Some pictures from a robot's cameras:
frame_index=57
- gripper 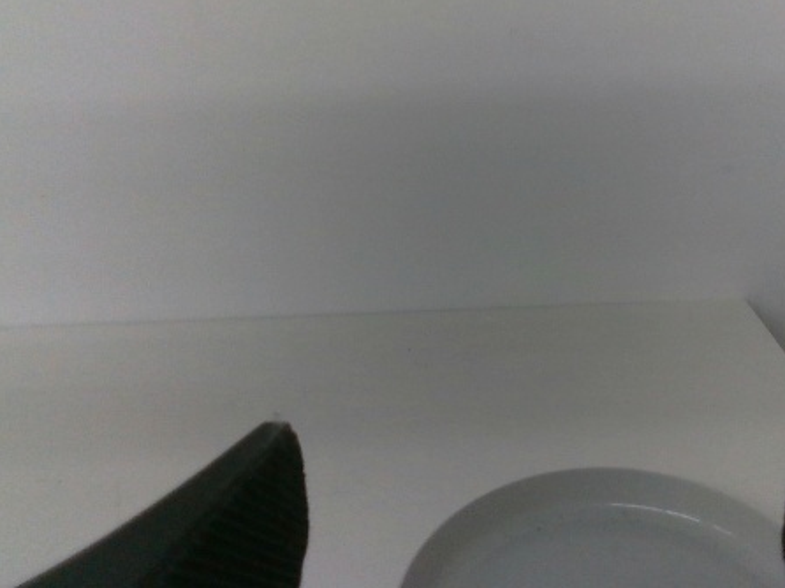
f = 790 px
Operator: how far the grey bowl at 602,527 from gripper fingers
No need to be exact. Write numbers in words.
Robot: Twelve inches.
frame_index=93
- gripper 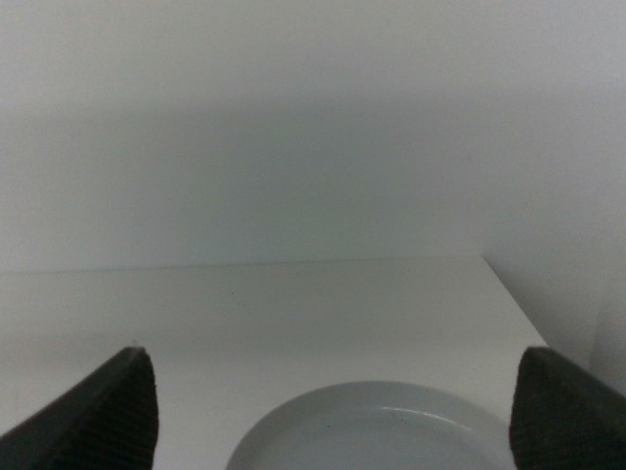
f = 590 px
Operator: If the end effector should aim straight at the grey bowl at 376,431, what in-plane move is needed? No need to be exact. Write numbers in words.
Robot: Right: two inches / down: seven inches.
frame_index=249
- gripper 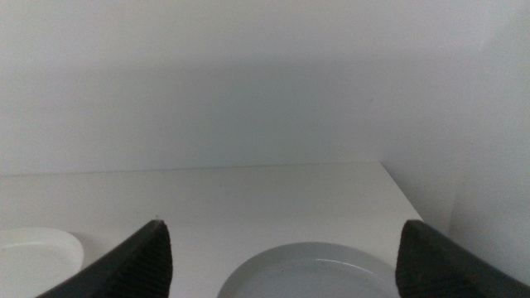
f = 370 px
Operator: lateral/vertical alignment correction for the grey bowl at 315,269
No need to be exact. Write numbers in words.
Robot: Right: two inches / down: seven inches.
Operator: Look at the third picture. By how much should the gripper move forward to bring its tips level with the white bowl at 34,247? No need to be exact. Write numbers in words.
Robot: Eleven inches.
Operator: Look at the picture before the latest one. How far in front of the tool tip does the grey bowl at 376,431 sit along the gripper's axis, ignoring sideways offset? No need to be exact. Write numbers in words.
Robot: Nine inches.
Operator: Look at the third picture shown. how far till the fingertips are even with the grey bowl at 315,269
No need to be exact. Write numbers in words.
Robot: Nine inches.
